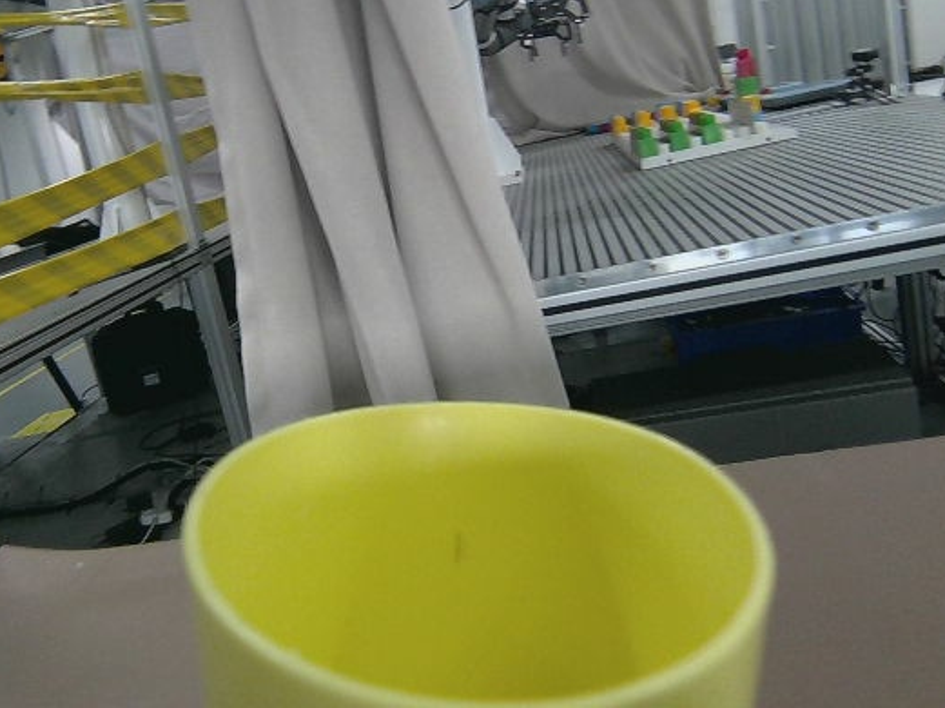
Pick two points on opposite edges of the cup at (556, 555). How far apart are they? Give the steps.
True span ≈ 8.2 cm
Opposite edges: (185, 555), (771, 555)
Span in the image = 771 − 185 = 586 px
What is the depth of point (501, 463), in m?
0.166
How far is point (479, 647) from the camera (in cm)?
16.7
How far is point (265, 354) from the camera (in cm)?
95.6
